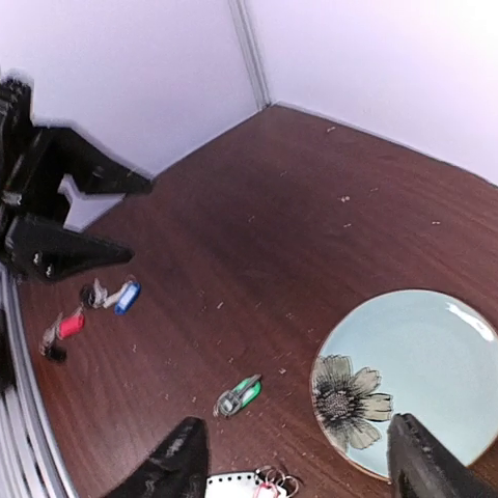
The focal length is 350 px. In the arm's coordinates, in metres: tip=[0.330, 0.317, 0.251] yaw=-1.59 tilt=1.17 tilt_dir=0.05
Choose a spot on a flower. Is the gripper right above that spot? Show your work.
Flower: pixel (346, 402)
Where the gripper would land: (341, 488)
Gap right in the picture ~ 0.009 m
Gap up in the picture ~ 0.083 m
Picture right, in the arm's axes = (cos(yaw), sin(yaw)) = (cos(-1.59), sin(-1.59)) = (-0.019, -1.000)
Picture up, in the arm's axes = (-sin(yaw), cos(yaw)) = (1.000, -0.019)
Move = gap right * picture right + gap up * picture up = 0.009 * (-0.019, -1.000) + 0.083 * (1.000, -0.019) = (0.083, -0.011) m
New position = tip + move = (0.330, 0.317) + (0.083, -0.011) = (0.413, 0.306) m
Distance to move = sqrt(0.083**2 + (-0.011)**2) = 0.084 m
Lined up (within 0.02 m)? 0.084 >= 0.02, so no
